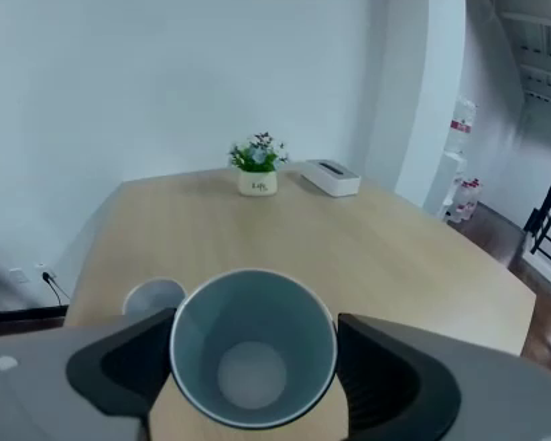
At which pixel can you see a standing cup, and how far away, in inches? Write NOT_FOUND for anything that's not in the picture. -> <153, 296>, 7.3 inches
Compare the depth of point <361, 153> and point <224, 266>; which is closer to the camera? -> Point <224, 266>.
